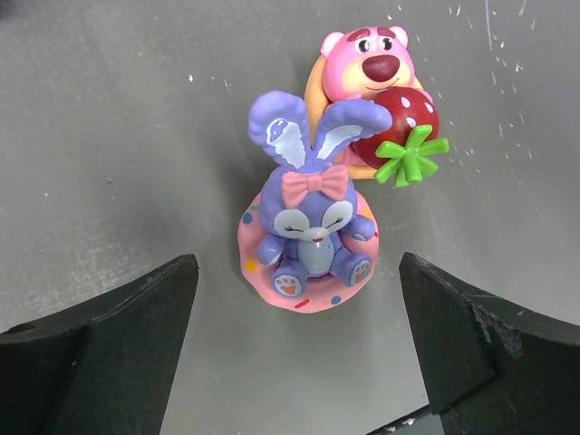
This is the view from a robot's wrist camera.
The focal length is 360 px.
I'd like the distance from the camera to point 404,127. (in metres) Answer: about 0.117 m
Give me the range from the camera to point 246,170. (in metres) Answer: about 0.165 m
What's the range from the camera to point 62,218 (metres)? Answer: about 0.157 m
What's the depth of point 543,333 in this frame (metres)? Answer: about 0.070 m
Find the difference in distance from the camera, point 96,169 versus point 317,146. (in metres) Answer: about 0.047 m
Tell me how far into the scene point 104,221 sits, measured from the camera. (in metres) Answer: about 0.159 m
